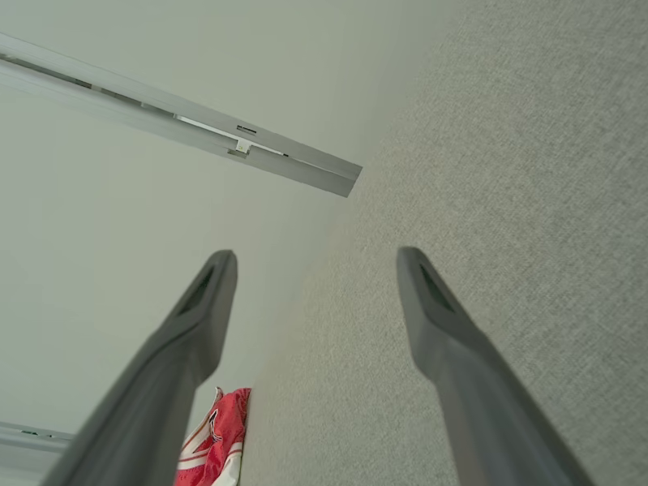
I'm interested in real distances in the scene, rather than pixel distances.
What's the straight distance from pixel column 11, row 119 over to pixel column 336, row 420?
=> 747 mm
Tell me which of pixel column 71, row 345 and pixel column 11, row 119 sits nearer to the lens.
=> Pixel column 11, row 119
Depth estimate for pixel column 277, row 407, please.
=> 464 mm
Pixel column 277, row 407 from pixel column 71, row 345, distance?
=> 756 mm
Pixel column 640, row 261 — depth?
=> 151 mm
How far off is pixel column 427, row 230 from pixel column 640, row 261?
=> 133 mm
